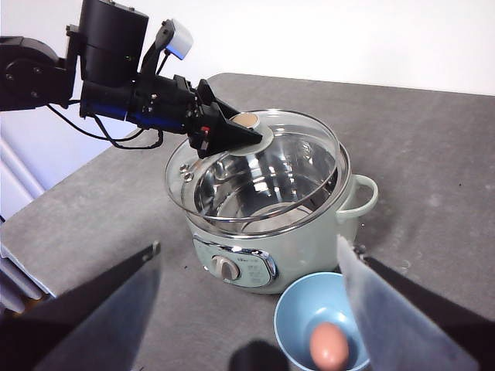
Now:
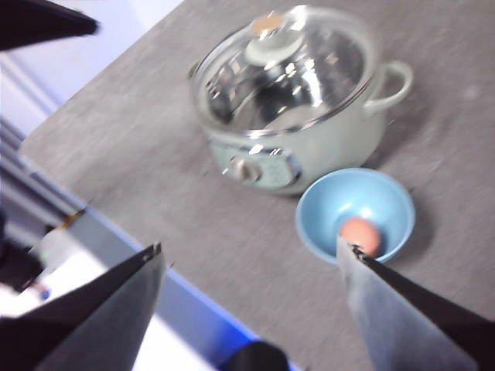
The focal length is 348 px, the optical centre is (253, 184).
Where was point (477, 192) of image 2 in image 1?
hidden
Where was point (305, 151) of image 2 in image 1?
[282, 254]
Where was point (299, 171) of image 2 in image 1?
[277, 272]
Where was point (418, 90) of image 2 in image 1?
[386, 195]
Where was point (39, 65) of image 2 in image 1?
[31, 147]
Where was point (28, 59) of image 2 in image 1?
[21, 140]
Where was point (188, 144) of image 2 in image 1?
[170, 235]
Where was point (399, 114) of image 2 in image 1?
[370, 218]
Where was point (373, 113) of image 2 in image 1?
[346, 219]
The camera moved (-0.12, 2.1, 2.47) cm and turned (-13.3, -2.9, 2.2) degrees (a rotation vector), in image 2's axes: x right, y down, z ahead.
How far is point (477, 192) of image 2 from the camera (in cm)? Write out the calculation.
Match in image 1: hidden, so can't triangulate
Estimated depth ≈ 40.7 cm
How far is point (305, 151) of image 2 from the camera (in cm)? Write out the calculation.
Match in image 1: (282, 254)
Lens distortion: small
Corrected for the turn = (282, 254) rotated by (13.3, 2.9, -2.2) degrees = (300, 171)
Parallax in y = 171 - 151 = 20 px
Pixels from centre = 171 - 184 = -13 px
Depth = (focal length × move down - pixels from centre × move ahead) / parallax = (348 × 2.1 - (-13) × 2.47) / 20 = (730.8 - (-32.11)) / 20 = 762.91 / 20 = 38.1 cm
